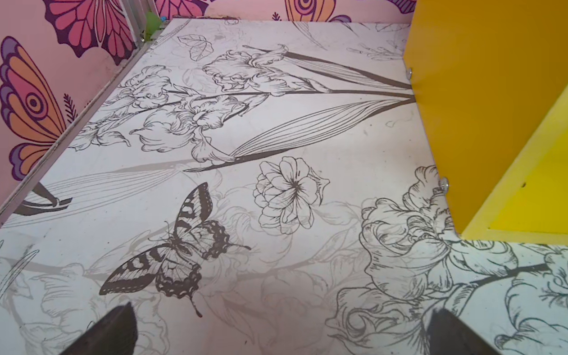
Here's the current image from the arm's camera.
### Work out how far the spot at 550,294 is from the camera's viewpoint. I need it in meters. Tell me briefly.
Maybe 0.18 m.

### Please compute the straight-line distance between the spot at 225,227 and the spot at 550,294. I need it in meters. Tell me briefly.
roughly 0.19 m

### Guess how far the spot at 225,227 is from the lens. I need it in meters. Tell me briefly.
Estimated at 0.21 m.

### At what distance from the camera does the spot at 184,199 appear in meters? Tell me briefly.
0.23 m from the camera.

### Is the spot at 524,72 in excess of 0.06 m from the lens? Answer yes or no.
yes

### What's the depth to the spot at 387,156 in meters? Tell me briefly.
Around 0.24 m.

